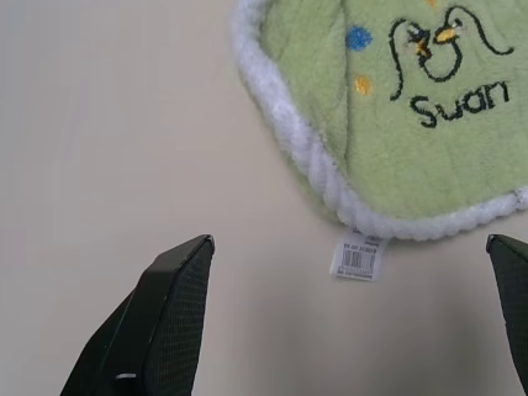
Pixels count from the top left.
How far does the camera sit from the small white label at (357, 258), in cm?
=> 20.5 centimeters
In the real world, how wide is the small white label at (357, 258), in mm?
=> 20 millimeters
